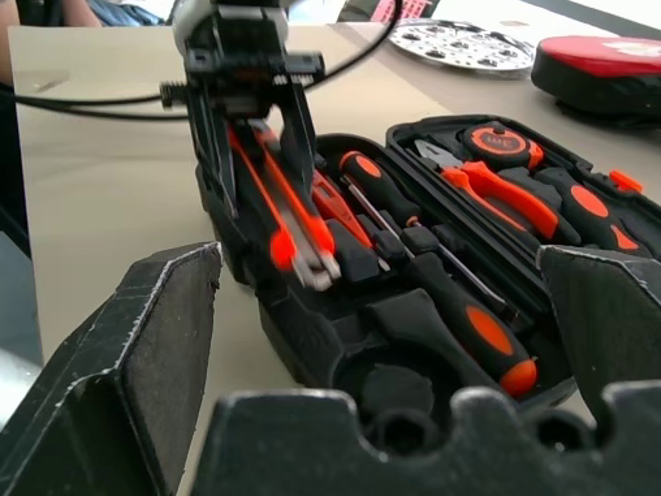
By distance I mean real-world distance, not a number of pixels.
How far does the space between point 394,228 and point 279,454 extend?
0.27m

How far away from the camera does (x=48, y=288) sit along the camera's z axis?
0.879ft

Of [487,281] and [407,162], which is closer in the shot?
[487,281]

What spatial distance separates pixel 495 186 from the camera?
1.176 ft

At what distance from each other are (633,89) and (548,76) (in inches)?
3.35

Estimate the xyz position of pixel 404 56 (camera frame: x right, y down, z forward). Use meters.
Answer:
(0.096, -0.249, 0.664)

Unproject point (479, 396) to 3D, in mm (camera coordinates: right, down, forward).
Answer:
(15, 15, 53)

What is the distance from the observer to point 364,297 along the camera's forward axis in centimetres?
27.1

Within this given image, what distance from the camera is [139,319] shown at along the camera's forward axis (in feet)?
0.22

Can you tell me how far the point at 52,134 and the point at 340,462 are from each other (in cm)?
41.7

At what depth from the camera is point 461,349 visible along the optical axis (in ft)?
0.77

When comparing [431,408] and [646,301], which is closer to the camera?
[646,301]

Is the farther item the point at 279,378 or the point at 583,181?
the point at 583,181

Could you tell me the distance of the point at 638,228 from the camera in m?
0.34

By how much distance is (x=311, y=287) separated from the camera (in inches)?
9.70

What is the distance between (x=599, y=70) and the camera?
0.49m

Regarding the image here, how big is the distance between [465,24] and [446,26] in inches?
1.45

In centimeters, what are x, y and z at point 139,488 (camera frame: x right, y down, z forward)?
(-2.5, 3.1, 6.8)

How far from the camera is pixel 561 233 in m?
0.32

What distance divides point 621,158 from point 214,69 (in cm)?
41.2

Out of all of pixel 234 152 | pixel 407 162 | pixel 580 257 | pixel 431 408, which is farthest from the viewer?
pixel 407 162

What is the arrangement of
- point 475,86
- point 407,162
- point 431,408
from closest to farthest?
point 431,408 → point 407,162 → point 475,86
